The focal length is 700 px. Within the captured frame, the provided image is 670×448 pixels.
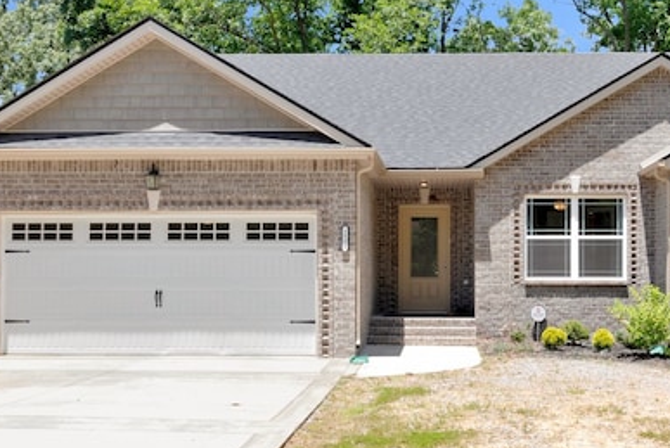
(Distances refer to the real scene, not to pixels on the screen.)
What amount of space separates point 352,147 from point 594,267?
559cm

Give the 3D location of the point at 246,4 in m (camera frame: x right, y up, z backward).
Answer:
(-3.66, 9.23, -29.61)

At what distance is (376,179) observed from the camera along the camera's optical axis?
49.0 feet

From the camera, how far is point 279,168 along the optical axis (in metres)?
12.6

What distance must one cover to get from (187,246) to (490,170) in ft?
20.0

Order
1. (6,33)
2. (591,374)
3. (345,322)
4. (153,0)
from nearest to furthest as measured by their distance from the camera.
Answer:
(591,374) → (345,322) → (153,0) → (6,33)

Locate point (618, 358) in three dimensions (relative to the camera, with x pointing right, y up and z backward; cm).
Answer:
(514, -245, -1228)

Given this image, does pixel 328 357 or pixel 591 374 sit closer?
pixel 591 374

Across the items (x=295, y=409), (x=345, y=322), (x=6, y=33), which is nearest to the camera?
(x=295, y=409)

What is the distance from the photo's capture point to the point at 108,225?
13.1 meters

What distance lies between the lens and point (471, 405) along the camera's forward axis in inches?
328

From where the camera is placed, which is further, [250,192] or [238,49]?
[238,49]

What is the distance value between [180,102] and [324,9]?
19.4 meters

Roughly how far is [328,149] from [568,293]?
5.68 metres

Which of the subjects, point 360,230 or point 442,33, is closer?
point 360,230

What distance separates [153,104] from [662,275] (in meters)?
10.3

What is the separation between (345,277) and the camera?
40.9 ft

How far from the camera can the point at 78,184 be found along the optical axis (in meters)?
13.0

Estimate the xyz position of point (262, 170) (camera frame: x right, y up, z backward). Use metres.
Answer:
(-1.28, 0.96, -12.64)

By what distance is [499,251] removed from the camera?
13836mm

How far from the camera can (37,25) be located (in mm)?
36760

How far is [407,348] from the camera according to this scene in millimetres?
13575

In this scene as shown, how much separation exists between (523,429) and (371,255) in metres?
7.79
